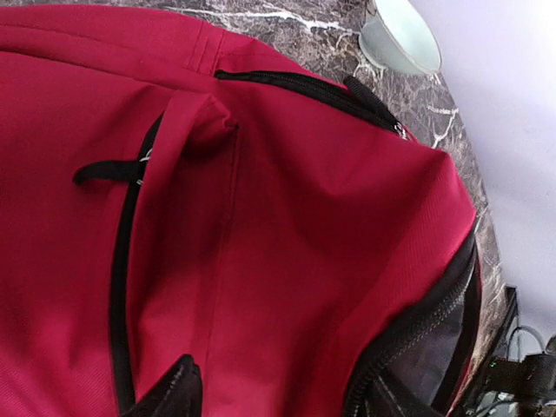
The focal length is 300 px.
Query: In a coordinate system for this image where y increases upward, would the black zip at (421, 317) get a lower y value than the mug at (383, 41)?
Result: yes
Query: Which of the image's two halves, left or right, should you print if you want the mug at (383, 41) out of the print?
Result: left
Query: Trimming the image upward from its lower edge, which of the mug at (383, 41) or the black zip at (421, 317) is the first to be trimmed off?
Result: the black zip
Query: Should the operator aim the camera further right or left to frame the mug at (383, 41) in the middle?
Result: right
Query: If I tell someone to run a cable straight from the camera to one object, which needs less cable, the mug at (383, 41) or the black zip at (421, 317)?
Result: the black zip
